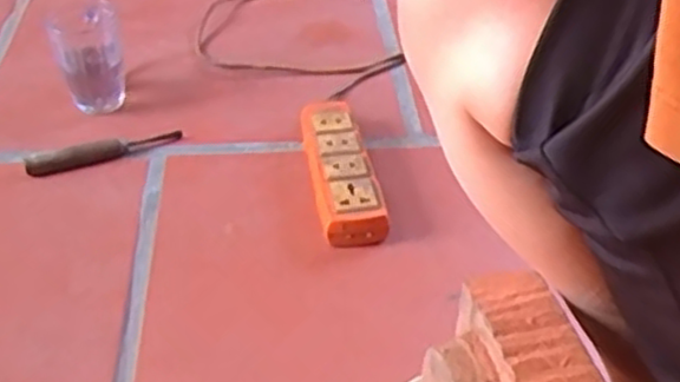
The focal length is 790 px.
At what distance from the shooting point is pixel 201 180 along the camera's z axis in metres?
0.819

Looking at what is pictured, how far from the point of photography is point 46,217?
775 mm

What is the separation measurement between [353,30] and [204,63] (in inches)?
8.58

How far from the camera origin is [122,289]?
2.365ft

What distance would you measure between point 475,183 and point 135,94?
65.0 centimetres

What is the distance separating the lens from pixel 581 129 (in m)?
0.308

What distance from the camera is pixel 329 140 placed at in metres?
0.815

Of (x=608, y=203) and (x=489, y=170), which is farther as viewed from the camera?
(x=489, y=170)

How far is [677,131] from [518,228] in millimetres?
107

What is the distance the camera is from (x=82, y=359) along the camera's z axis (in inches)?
25.74

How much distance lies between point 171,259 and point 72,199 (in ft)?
0.510

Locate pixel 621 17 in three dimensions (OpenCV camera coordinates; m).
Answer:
(0.106, -0.066, 0.303)

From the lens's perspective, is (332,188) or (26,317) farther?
(332,188)

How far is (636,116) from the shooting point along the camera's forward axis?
0.988ft

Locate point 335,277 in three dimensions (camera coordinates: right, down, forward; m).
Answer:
(-0.004, 0.079, 0.728)

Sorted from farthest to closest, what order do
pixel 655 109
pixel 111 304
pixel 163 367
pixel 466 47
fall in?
1. pixel 111 304
2. pixel 163 367
3. pixel 466 47
4. pixel 655 109

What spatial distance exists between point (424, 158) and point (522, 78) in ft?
1.730

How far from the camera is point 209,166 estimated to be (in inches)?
33.09

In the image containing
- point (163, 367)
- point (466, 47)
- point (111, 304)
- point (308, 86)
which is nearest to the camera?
point (466, 47)

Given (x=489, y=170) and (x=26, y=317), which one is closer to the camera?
(x=489, y=170)

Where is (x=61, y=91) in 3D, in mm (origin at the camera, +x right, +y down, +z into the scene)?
(-359, -129, 995)

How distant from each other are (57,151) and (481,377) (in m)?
0.587

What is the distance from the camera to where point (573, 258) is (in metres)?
0.382
